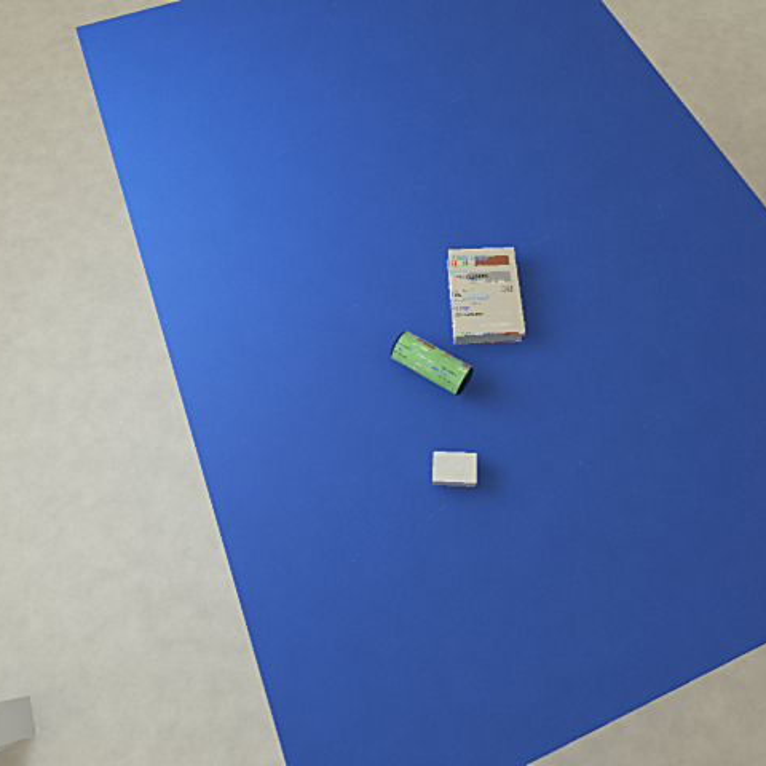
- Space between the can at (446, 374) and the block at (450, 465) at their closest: 9.9 centimeters
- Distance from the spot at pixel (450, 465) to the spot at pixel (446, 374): 14.6 centimeters
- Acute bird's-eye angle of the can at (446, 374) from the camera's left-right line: 33 degrees
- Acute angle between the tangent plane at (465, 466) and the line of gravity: 90 degrees
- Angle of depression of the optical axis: 68 degrees
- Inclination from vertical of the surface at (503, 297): 90 degrees
